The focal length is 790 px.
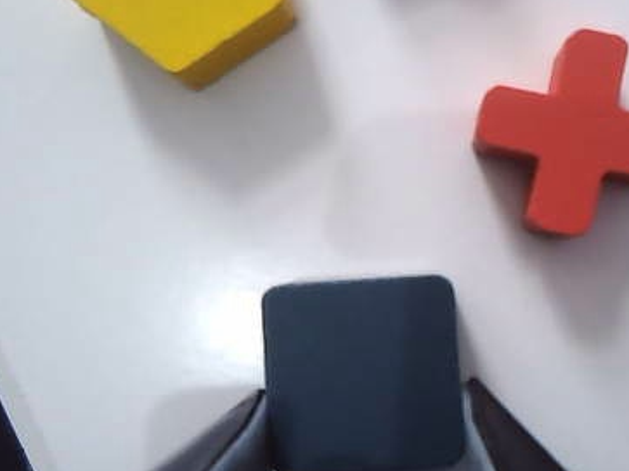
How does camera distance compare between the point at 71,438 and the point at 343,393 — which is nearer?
the point at 343,393

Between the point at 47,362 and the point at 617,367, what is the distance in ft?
0.347

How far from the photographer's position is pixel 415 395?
4.84 inches

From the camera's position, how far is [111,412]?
0.496 feet

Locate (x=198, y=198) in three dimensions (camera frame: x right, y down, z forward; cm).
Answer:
(-2.1, -0.7, 15.0)

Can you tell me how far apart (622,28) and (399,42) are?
41mm

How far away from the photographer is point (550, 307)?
0.142 m

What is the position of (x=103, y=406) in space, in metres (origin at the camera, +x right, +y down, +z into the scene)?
(-0.039, 0.032, 0.151)

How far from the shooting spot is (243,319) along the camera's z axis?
5.86 inches

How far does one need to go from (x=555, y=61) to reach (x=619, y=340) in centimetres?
5.2

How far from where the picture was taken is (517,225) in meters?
0.143

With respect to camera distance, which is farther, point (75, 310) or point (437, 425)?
point (75, 310)

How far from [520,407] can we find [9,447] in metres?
0.099

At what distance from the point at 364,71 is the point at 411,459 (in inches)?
2.78

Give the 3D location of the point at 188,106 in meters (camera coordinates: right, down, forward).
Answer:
(-0.023, -0.024, 0.151)

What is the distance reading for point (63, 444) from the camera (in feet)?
0.499

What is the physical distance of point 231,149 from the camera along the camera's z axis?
0.150 meters

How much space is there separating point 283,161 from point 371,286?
0.034 metres

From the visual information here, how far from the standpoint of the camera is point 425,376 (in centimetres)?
12.3

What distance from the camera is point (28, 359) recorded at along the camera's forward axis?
0.153 m

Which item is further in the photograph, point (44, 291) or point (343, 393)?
point (44, 291)
